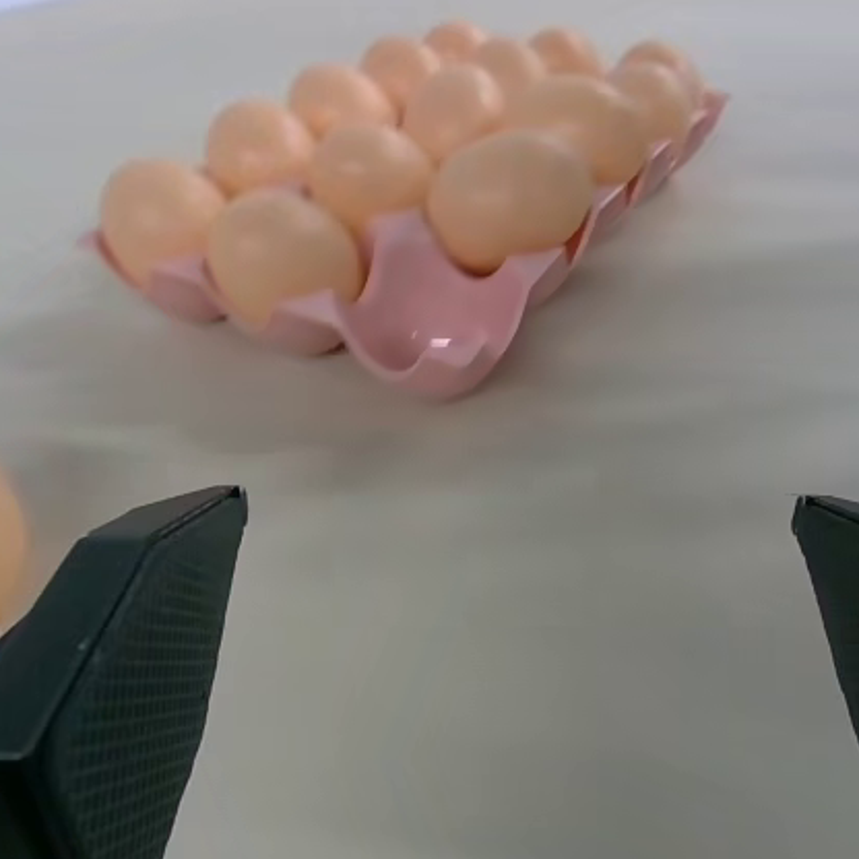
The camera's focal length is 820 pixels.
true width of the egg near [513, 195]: 32 millimetres
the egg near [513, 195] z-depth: 211 millimetres
